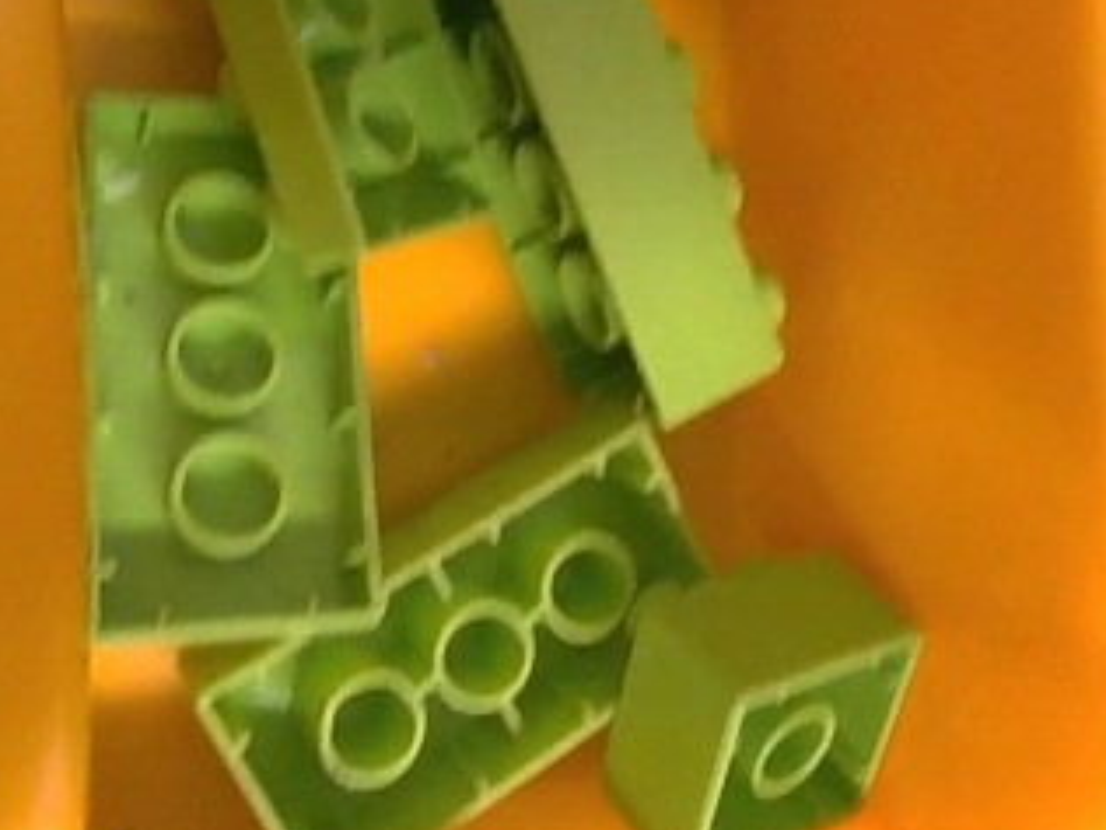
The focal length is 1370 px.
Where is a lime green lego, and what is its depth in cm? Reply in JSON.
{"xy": [771, 670], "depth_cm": 16.1}
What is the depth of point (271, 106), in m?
0.154
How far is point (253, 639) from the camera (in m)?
0.158
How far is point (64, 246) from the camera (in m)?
0.102
